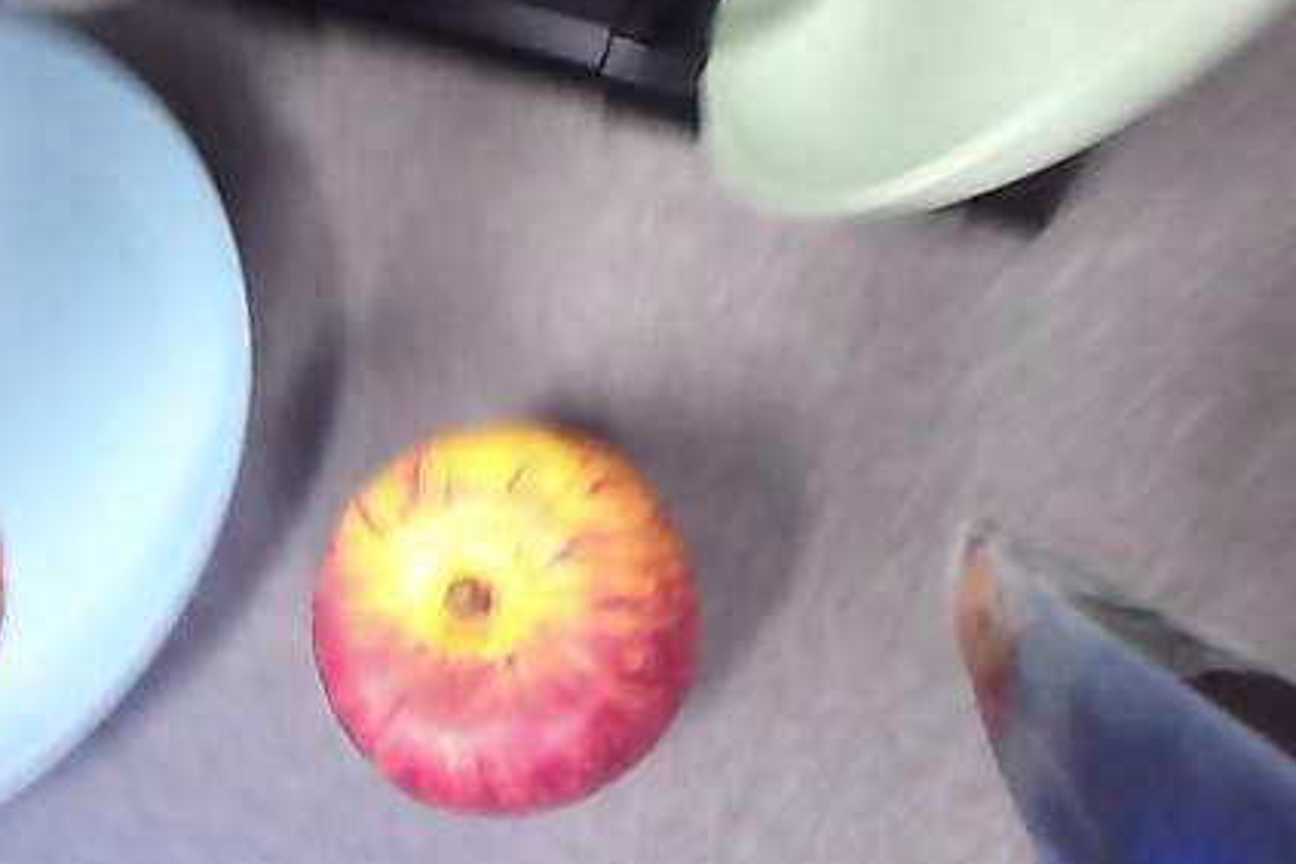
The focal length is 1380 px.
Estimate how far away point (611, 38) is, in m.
0.310
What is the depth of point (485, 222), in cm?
32.4
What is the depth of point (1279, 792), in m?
0.068
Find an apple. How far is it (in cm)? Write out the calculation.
Pixel: (507, 626)
Edge pixels: (314, 617), (697, 617)
Span in the image = 697 − 314 = 383 px
Physical span ≈ 6.8 cm
Depth = focal length × physical span / span in the image = 1380 × 6.8 / 383 = 24.5 cm
